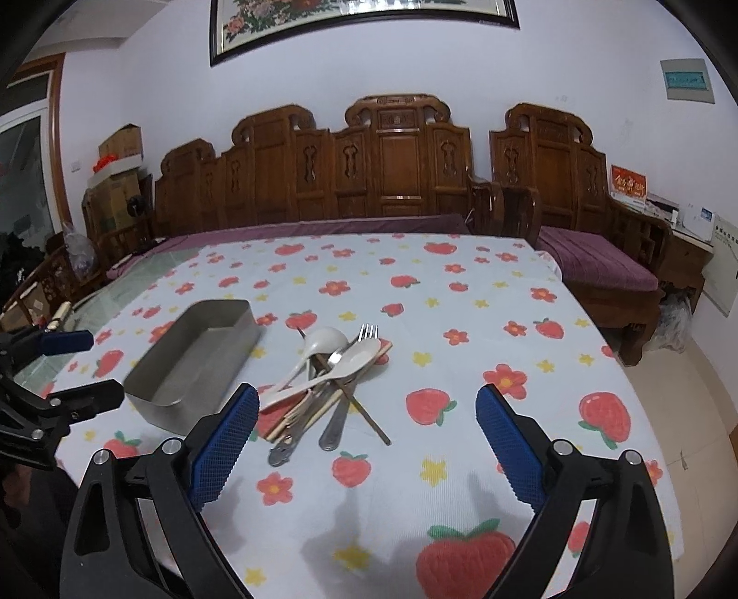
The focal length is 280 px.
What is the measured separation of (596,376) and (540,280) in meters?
0.269

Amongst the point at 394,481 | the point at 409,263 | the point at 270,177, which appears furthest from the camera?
the point at 270,177

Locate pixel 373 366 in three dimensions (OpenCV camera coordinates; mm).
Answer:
(8, 67, 339)

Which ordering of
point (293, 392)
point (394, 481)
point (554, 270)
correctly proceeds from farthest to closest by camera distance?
point (554, 270) > point (293, 392) > point (394, 481)

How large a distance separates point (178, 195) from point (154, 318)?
1.562 metres

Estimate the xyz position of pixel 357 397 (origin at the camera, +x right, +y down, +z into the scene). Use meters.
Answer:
(-0.011, 0.095, 0.301)

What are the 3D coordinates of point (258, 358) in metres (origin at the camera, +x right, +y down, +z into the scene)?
(-0.148, 0.065, 0.362)

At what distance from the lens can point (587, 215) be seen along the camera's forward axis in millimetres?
1079

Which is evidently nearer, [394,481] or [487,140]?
[394,481]

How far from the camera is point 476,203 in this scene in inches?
39.83

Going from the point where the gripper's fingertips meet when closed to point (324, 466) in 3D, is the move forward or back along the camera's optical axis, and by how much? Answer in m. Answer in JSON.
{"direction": "forward", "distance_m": 0.101}

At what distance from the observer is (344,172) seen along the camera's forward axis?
130.8cm

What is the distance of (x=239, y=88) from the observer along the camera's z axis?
117.1 cm

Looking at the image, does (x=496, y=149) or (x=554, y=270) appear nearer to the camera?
(x=554, y=270)

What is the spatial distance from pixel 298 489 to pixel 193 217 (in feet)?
6.163

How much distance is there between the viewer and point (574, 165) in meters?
1.024

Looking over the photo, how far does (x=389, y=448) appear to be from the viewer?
0.244 meters

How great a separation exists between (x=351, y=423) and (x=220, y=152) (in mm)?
1820

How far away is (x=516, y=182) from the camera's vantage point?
1.157m

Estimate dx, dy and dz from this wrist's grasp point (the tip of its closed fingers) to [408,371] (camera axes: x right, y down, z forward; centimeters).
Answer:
(4.8, 3.4, 19.8)

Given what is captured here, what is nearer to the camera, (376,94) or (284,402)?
(284,402)

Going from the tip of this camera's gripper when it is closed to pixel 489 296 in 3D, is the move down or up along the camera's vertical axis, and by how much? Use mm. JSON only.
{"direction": "up", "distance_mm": 60}

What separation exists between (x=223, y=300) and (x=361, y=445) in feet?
0.983

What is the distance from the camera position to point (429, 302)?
0.450 m

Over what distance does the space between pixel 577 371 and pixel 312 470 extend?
0.333m

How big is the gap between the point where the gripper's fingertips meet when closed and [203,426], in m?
0.076

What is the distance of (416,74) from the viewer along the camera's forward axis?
1035 millimetres
